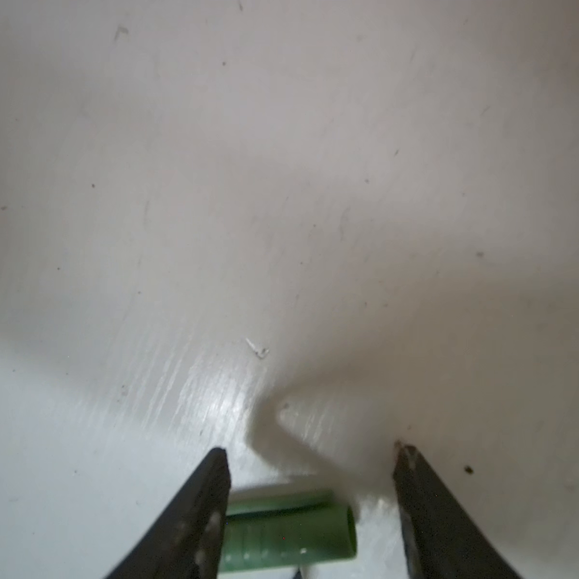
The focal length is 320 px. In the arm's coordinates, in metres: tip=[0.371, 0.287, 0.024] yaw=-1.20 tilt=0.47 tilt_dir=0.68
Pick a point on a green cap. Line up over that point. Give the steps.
Green cap: pixel (289, 536)
Where the gripper would land: (313, 448)
Gap right in the picture ≈ -0.006 m
Gap up in the picture ≈ -0.024 m
Picture right, in the arm's axes = (cos(yaw), sin(yaw)) = (cos(-1.20), sin(-1.20)) = (0.362, -0.932)
Picture up, in the arm's axes = (-sin(yaw), cos(yaw)) = (0.932, 0.362)
Move = gap right · picture right + gap up · picture up = -0.006 · (0.362, -0.932) + (-0.024) · (0.932, 0.362) = (-0.025, -0.003) m
Goal = tip + move = (0.371, 0.287) + (-0.025, -0.003) = (0.346, 0.284) m
Length of the move = √((-0.025)² + (-0.003)²) = 0.025 m
Lined up before the move (within 0.02 m)? 0.025 ≥ 0.02, so no
